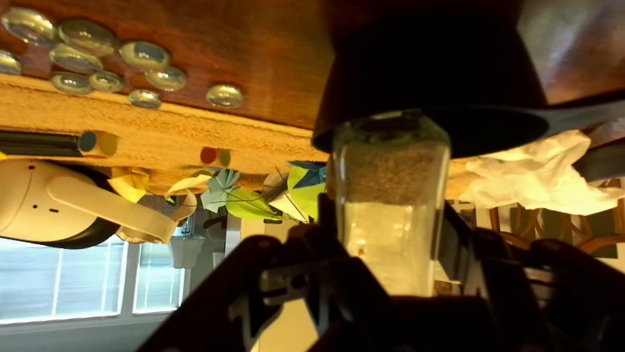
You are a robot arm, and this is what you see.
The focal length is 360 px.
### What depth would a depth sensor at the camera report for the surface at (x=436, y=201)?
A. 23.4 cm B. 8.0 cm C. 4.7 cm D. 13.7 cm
D

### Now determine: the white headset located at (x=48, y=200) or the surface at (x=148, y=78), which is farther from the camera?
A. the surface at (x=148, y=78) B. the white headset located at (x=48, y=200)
B

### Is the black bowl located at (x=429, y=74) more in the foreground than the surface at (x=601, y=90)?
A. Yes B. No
A

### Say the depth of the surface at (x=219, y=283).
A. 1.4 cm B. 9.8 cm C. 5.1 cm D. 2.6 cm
B

